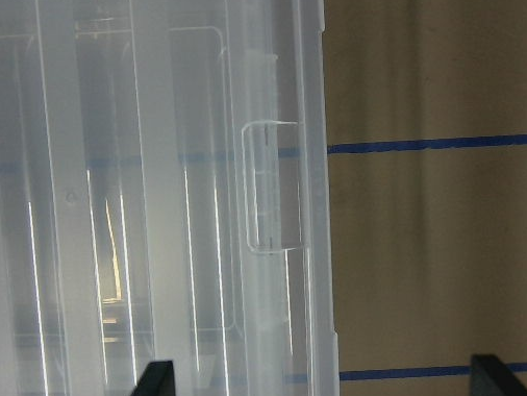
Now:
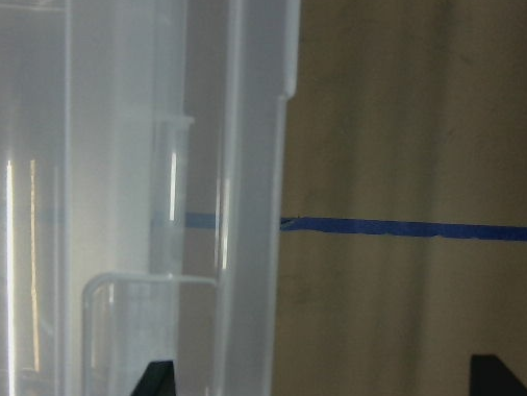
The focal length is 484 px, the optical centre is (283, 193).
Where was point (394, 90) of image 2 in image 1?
[385, 54]
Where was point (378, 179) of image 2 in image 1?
[382, 114]
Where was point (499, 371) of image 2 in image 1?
on the gripper
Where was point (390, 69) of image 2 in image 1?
[381, 41]
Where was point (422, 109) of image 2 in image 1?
[406, 65]
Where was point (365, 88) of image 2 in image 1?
[366, 55]
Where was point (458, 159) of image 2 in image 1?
[434, 95]
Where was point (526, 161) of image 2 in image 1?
[481, 91]
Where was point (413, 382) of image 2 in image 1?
[424, 252]
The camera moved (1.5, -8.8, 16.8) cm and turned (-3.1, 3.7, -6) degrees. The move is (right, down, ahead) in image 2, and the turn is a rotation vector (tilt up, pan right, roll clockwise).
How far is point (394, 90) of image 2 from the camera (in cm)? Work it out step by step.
Match in image 1: (385, 54)
Lens distortion: small
Corrected for the turn = (385, 54) rotated by (3.1, -3.7, 6) degrees = (370, 37)
Parallax in y = 37 - 90 = -53 px
Pixels from centre = 37 - 193 = -156 px
Depth = (focal length * move down - pixels from centre * move ahead) / parallax = (484 * (-8.8) - (-156) * 16.8) / (-53) = (-4259.2 - (-2620.8)) / (-53) = -1638.4 / (-53) = 30.9 cm
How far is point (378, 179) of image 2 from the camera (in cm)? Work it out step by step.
Match in image 1: (382, 114)
Lens distortion: small
Corrected for the turn = (382, 114) rotated by (3.1, -3.7, 6) degrees = (360, 97)
Parallax in y = 97 - 179 = -82 px
Pixels from centre = 97 - 193 = -96 px
Depth = (focal length * move down - pixels from centre * move ahead) / parallax = (484 * (-8.8) - (-96) * 16.8) / (-82) = (-4259.2 - (-1612.8)) / (-82) = -2646.4 / (-82) = 32.3 cm
